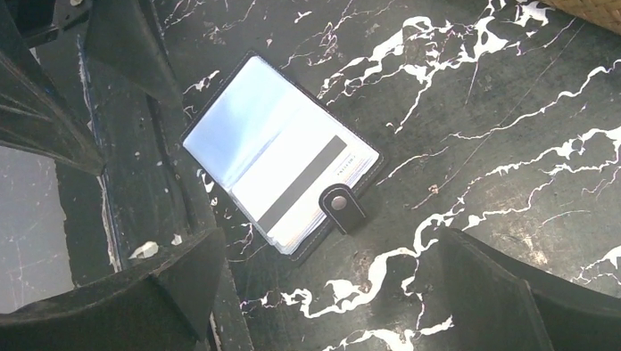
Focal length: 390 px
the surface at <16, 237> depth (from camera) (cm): 40.0
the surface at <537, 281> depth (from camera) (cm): 8.2
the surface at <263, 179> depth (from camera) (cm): 29.1
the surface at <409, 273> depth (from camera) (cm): 24.4
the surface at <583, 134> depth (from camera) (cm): 22.3
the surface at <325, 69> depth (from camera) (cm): 30.6
